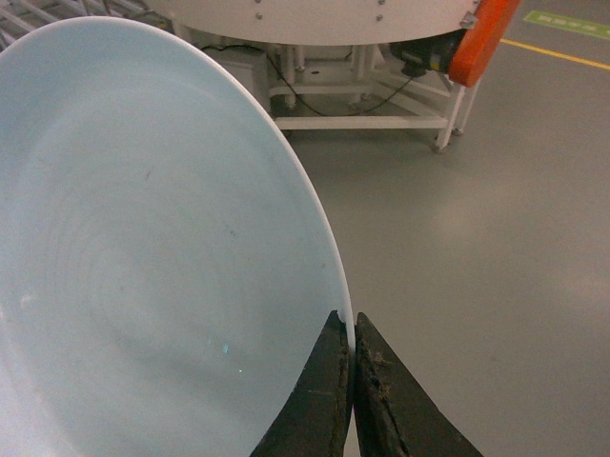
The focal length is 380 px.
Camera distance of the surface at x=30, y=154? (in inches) Roughly 5.5 in.
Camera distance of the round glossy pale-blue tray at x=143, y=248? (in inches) Roughly 5.2 in.
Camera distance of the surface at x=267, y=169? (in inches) Roughly 3.9 in.
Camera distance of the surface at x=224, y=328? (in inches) Roughly 4.9 in.
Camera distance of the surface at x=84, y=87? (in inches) Roughly 5.0 in.
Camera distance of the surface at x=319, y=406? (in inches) Roughly 2.6 in.
